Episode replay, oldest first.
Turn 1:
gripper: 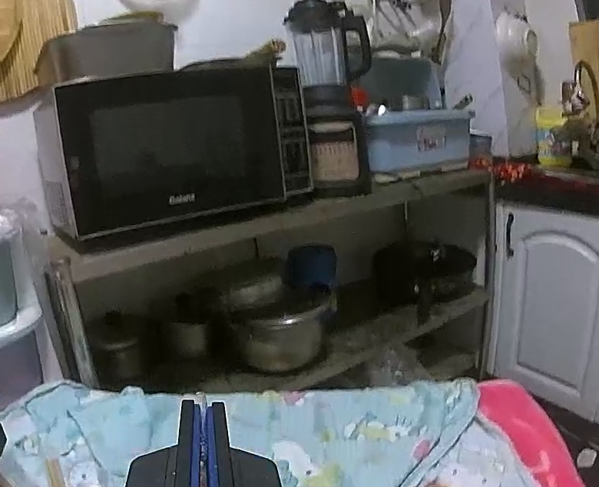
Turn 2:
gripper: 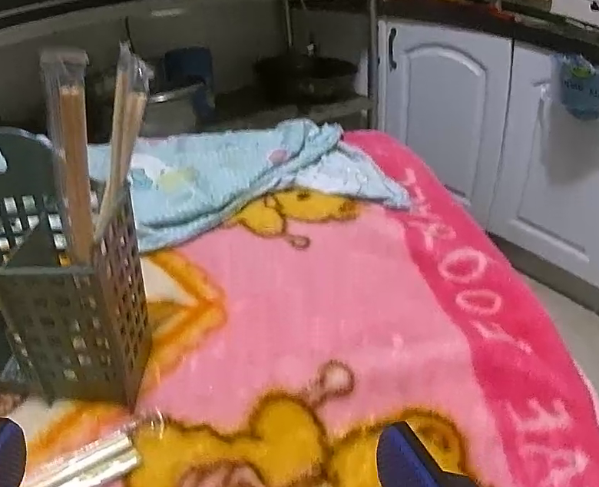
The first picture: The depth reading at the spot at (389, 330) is 1177 millimetres.
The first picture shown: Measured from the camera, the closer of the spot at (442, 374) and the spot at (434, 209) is the spot at (442, 374).
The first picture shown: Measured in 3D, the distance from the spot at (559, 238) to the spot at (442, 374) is 523 millimetres.
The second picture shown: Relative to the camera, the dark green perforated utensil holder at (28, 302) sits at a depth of 220 millimetres.
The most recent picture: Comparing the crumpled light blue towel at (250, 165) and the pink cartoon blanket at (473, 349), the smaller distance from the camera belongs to the pink cartoon blanket.
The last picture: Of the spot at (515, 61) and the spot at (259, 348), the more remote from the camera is the spot at (515, 61).
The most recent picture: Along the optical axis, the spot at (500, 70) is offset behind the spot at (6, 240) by 869 millimetres.
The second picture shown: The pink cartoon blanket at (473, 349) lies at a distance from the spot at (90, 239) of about 261 millimetres.
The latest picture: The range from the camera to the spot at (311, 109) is 1296 millimetres.
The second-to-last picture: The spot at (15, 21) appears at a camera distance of 830 millimetres.
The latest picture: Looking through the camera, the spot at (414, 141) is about 1453 millimetres away.
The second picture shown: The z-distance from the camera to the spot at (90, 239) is 208 millimetres.
